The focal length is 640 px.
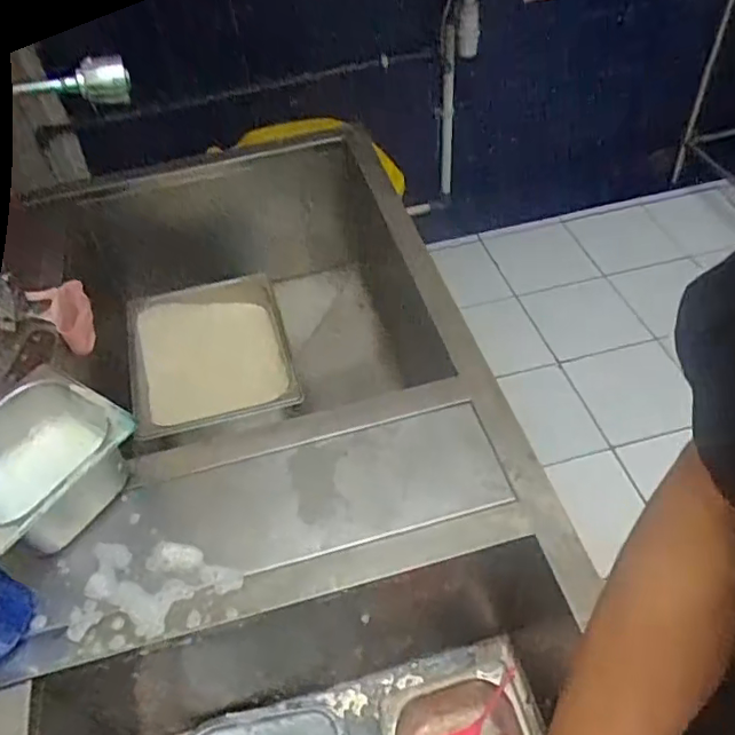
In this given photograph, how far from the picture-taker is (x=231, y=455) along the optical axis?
783 millimetres

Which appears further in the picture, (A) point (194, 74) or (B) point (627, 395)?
(B) point (627, 395)

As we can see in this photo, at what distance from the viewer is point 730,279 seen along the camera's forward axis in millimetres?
330

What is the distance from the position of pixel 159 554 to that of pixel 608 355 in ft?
5.296

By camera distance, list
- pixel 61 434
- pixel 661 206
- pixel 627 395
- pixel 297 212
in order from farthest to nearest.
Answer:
pixel 661 206 → pixel 627 395 → pixel 297 212 → pixel 61 434

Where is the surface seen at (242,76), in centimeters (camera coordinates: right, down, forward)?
(-29.5, -68.5, 150.4)

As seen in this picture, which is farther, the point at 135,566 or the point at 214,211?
the point at 214,211

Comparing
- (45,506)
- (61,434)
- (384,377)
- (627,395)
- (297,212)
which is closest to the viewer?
(45,506)

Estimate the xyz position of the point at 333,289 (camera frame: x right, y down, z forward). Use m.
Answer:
(-0.078, -0.181, 1.478)

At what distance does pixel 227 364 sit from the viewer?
1.204 m

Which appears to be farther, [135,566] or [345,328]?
[345,328]

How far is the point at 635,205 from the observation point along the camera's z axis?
253.5 cm

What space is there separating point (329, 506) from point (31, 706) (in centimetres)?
33.6

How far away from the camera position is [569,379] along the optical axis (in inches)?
78.98

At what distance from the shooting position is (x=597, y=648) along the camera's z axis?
356mm

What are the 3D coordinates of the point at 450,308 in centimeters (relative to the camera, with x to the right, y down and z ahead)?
(11.6, -8.2, 89.3)

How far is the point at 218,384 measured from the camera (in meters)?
1.199

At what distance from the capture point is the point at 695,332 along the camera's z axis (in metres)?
0.348

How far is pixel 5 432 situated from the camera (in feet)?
2.369

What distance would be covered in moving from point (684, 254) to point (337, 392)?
1594mm

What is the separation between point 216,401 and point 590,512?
1.052 metres

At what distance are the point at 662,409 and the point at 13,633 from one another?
189.6 cm

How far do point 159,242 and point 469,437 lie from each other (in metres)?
1.156
